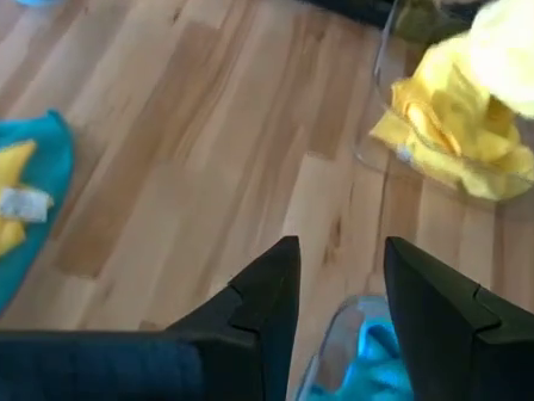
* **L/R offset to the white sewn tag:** 22.6 centimeters to the left
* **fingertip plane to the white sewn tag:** 16.6 centimeters
